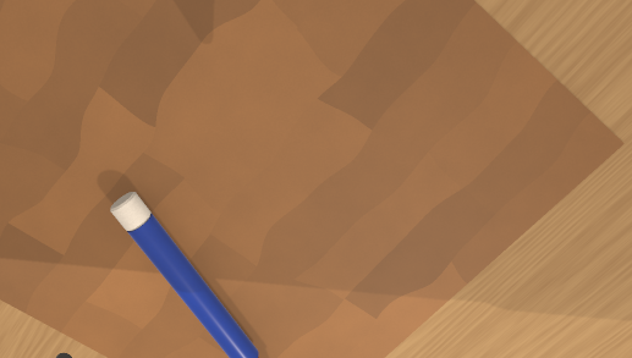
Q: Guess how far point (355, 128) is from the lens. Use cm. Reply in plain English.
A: Point (355, 128) is at a depth of 22.3 cm.
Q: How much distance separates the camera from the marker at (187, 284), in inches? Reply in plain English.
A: The z-distance from the camera to the marker at (187, 284) is 8.9 in.
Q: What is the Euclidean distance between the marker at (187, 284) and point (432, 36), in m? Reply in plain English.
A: Straight-line distance, the marker at (187, 284) to point (432, 36): 0.164 m.
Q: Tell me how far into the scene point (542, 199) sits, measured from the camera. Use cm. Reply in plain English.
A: In camera coordinates, point (542, 199) has a depth of 25.3 cm.
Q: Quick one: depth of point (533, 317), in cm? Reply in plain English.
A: Along the camera's viewing axis, point (533, 317) is 28.4 cm out.
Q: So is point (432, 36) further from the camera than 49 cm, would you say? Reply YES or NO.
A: NO.
